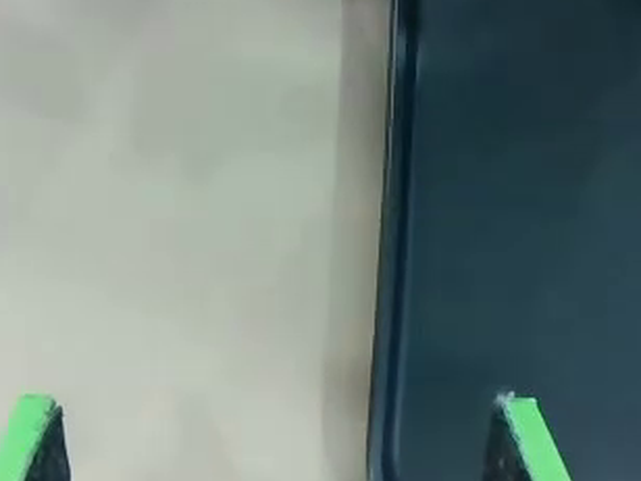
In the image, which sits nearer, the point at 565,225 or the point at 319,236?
the point at 319,236

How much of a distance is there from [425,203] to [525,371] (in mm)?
78

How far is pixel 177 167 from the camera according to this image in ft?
0.788

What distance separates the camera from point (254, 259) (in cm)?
25.0

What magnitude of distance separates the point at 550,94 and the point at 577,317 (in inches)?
3.42

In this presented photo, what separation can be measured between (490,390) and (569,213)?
0.074 meters

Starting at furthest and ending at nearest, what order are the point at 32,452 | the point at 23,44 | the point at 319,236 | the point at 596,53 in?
1. the point at 596,53
2. the point at 319,236
3. the point at 23,44
4. the point at 32,452

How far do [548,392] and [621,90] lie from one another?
0.404 ft

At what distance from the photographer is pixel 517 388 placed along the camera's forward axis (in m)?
0.278

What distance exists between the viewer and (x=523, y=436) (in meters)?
0.123

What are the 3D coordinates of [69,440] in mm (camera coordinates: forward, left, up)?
(237, 84, -68)

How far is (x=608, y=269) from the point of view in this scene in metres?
0.286

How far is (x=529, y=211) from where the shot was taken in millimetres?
273

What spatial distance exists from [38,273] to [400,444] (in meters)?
0.140

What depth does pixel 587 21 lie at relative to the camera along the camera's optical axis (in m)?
0.275

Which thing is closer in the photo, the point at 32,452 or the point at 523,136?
the point at 32,452

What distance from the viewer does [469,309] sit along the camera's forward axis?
26.9cm

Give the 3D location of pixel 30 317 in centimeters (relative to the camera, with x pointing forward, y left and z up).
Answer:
(23.1, 9.4, -2.6)

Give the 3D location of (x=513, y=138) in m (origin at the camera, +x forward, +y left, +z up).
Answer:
(0.269, -0.071, 0.037)

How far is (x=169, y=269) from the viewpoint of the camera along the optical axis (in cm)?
24.2

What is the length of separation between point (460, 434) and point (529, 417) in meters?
0.151

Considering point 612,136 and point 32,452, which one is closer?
point 32,452

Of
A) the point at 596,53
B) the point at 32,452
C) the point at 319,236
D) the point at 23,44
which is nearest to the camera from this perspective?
the point at 32,452
